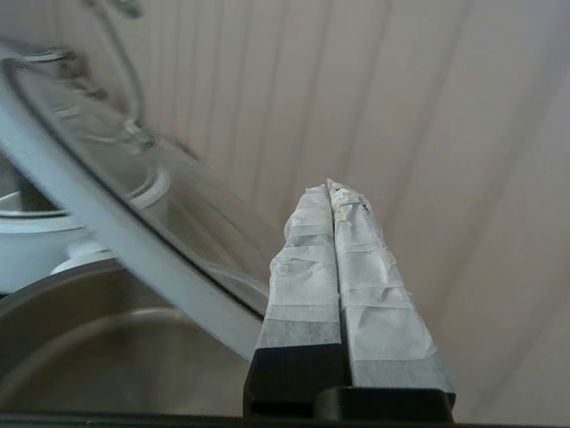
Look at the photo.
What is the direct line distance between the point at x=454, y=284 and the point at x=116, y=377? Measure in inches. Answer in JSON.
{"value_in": 13.7}
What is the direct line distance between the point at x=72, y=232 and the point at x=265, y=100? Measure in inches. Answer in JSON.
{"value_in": 11.7}
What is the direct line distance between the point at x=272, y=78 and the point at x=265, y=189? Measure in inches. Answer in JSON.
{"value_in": 5.9}
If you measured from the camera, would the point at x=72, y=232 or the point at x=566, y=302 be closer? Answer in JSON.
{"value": "point at x=566, y=302"}
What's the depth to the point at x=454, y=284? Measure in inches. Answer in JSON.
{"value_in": 13.2}
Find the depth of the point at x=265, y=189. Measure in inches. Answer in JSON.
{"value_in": 21.2}
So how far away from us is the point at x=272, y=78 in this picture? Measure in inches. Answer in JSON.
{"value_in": 19.4}
